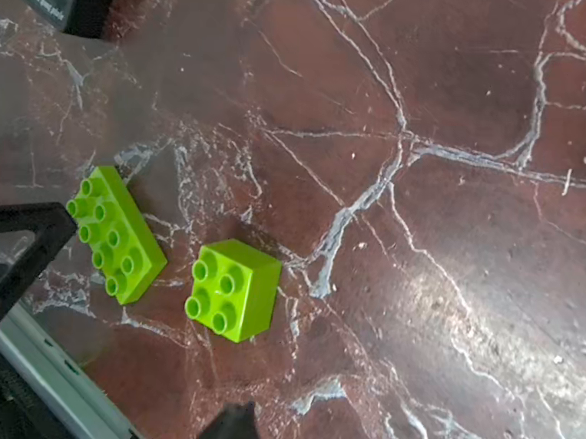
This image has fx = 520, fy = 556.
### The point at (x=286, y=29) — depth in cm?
24.5 centimeters from the camera.

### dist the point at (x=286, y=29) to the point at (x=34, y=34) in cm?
Looks like 19.3 centimeters.

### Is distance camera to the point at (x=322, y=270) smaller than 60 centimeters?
yes

